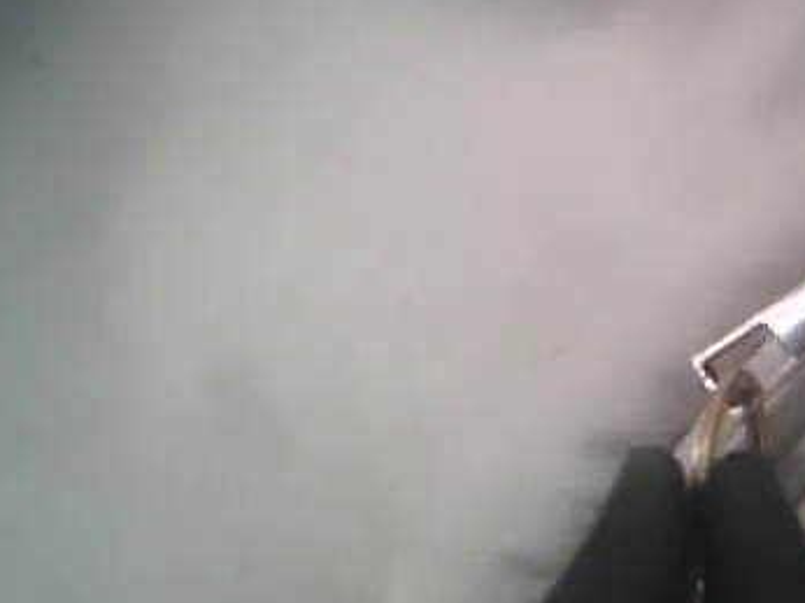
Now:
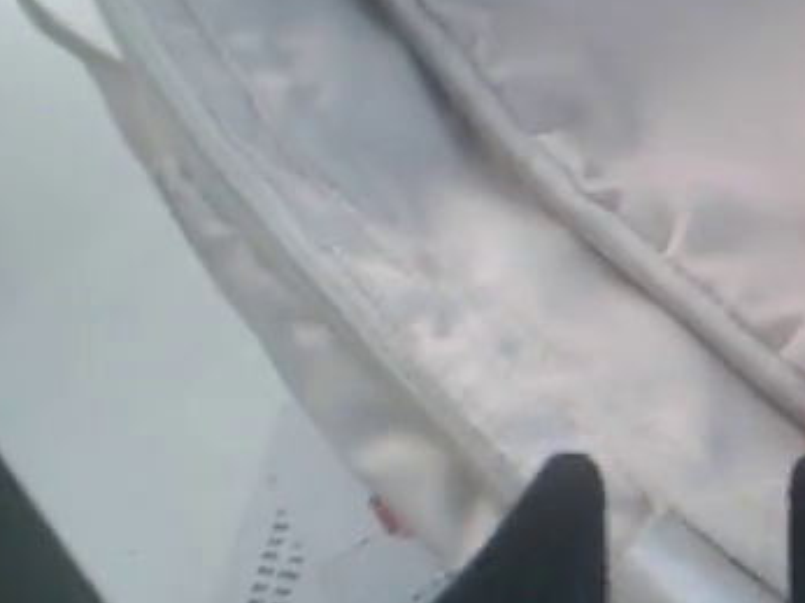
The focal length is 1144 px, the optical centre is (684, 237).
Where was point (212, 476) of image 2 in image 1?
out of view
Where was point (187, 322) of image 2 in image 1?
out of view
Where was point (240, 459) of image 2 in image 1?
out of view
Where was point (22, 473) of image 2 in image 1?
out of view
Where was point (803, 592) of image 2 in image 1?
on the gripper
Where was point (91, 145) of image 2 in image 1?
out of view
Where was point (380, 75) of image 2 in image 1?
out of view
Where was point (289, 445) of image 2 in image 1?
out of view
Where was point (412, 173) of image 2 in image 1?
out of view
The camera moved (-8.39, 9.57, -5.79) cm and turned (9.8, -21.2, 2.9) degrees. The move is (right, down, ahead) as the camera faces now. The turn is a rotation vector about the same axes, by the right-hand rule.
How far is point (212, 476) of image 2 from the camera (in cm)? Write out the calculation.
Match in image 1: out of view, so can't triangulate
Estimated depth ≈ 36.1 cm
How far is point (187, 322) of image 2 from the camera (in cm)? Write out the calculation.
Match in image 1: out of view, so can't triangulate
Estimated depth ≈ 38.4 cm
